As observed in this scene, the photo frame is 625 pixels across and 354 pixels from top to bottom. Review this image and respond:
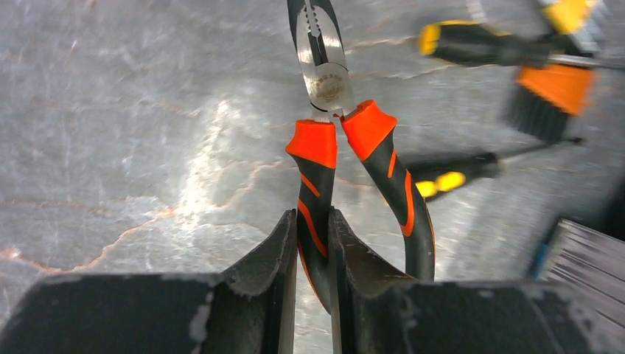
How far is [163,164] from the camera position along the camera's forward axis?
199mm

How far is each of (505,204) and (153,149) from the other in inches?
9.71

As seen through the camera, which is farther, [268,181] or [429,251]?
[268,181]

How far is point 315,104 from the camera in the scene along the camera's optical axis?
0.396 feet

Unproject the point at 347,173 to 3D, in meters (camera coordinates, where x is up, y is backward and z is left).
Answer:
(0.003, -0.215, -0.020)

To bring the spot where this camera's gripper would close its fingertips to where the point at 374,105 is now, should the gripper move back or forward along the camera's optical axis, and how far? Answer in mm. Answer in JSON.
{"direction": "back", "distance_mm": 31}

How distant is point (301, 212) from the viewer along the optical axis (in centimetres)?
13.4

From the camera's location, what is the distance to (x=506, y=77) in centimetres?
21.6

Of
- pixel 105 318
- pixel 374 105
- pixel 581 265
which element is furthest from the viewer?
pixel 581 265

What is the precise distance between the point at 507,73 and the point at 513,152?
55mm

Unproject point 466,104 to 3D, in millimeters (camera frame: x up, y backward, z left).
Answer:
(50, -216, -101)

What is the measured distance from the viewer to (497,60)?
19.4 cm

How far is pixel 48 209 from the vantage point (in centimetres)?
19.5

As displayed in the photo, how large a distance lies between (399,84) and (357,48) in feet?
0.116

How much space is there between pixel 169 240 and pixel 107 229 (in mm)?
39

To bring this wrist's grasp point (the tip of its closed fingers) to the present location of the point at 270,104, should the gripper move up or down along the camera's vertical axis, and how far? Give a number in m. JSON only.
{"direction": "up", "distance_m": 0.065}

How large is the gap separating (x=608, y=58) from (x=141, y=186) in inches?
12.93

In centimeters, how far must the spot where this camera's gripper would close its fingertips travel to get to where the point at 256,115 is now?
8.5

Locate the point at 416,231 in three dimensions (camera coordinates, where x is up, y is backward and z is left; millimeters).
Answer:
(-23, -138, -43)

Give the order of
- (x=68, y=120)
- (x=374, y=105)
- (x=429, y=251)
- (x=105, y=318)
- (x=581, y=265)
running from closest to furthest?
(x=105, y=318)
(x=374, y=105)
(x=429, y=251)
(x=68, y=120)
(x=581, y=265)

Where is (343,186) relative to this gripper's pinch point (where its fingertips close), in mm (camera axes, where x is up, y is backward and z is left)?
(13, -67, -19)

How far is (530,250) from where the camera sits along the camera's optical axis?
0.247 metres

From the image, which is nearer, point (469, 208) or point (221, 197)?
point (221, 197)

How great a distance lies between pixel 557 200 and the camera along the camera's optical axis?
241mm

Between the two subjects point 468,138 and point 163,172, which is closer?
point 163,172

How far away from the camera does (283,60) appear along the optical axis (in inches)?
7.68

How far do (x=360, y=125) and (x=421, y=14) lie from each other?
0.422ft
